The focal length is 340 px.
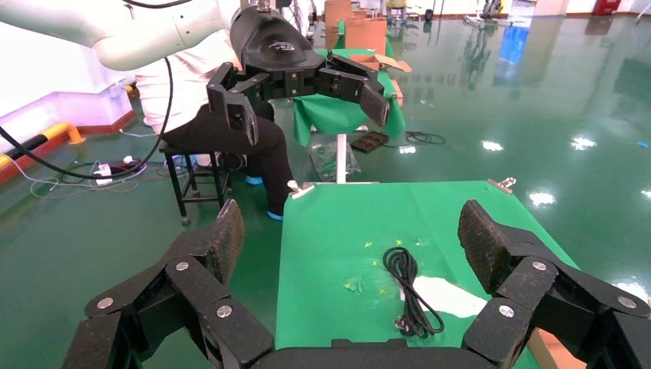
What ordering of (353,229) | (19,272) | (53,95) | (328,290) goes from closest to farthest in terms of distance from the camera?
(328,290) → (353,229) → (19,272) → (53,95)

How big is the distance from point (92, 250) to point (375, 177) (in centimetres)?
161.7

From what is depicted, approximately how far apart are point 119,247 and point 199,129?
861 millimetres

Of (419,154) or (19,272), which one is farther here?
(419,154)

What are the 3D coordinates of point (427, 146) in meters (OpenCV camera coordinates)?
(0.735, -0.309, 2.475)

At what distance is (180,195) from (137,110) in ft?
6.19

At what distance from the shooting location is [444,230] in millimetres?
767

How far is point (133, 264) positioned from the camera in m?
1.60

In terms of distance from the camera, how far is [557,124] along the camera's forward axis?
8.965ft

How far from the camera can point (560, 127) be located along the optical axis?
106.15 inches

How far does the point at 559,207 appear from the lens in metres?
1.86

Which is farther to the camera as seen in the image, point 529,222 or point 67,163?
point 67,163

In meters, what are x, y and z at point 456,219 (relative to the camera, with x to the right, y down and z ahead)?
(0.307, 0.074, 0.797)

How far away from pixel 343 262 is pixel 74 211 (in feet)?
6.47

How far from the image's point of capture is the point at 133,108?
313.1cm

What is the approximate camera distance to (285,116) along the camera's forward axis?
296.0cm

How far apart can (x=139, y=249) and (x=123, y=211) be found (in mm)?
383

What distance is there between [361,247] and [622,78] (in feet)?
14.46

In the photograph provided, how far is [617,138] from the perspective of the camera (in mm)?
2516

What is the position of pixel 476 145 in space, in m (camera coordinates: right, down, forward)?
(1.101, -0.315, 2.473)

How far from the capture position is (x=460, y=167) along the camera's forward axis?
223.0cm

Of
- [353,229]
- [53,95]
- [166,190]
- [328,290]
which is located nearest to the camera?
[328,290]

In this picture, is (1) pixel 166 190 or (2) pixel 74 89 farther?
(2) pixel 74 89
